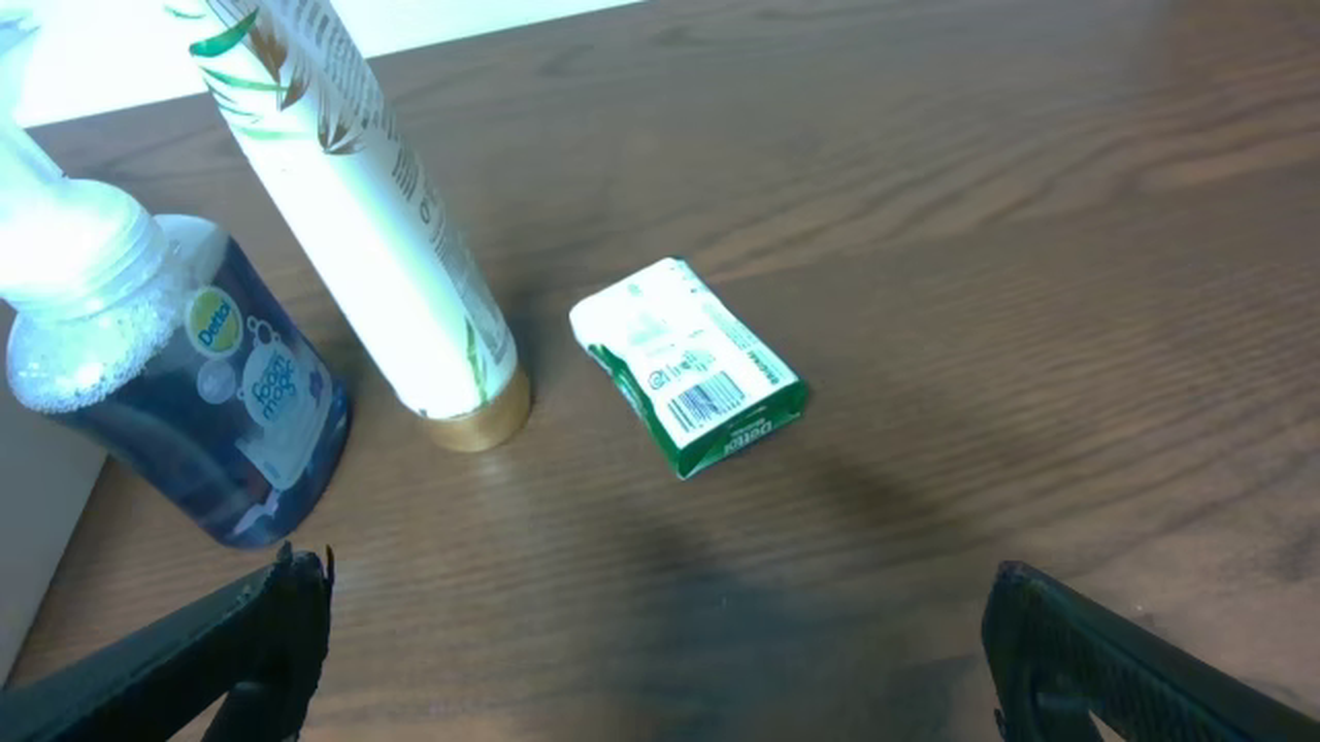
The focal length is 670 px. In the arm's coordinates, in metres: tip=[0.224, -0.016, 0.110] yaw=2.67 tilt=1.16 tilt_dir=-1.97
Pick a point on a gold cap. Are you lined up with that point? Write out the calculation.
Gold cap: at (469, 433)
Where the gripper would land, going straight down: below the picture
Gap right in the picture: about -0.089 m
Gap up in the picture: about 0.116 m
Picture right, in the arm's axes = (cos(yaw), sin(yaw)) = (cos(2.67), sin(2.67)) = (-0.891, 0.454)
Picture up, in the arm's axes = (-sin(yaw), cos(yaw)) = (-0.454, -0.891)
Move = gap right * picture right + gap up * picture up = -0.089 * (-0.891, 0.454) + 0.116 * (-0.454, -0.891) = (0.027, -0.144) m
Target = tip + move = (0.224, -0.016) + (0.027, -0.144) = (0.251, -0.160) m
Distance to move = sqrt(0.027^2 + (-0.144)^2) = 0.147 m
Lined up (within 0.02 m)? 0.147 >= 0.02, so no
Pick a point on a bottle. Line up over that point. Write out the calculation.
Bottle: at (161, 359)
Where the gripper would land, going straight down: below the picture
Gap right in the picture: about -0.154 m
Gap up in the picture: about 0.095 m
Picture right, in the arm's axes = (cos(yaw), sin(yaw)) = (cos(2.67), sin(2.67)) = (-0.891, 0.454)
Picture up, in the arm's axes = (-sin(yaw), cos(yaw)) = (-0.454, -0.891)
Move = gap right * picture right + gap up * picture up = -0.154 * (-0.891, 0.454) + 0.095 * (-0.454, -0.891) = (0.094, -0.155) m
Target = tip + move = (0.224, -0.016) + (0.094, -0.155) = (0.318, -0.171) m
Distance to move = sqrt(0.094^2 + (-0.155)^2) = 0.181 m
Lined up already (within 0.02 m)? 0.181 >= 0.02, so no
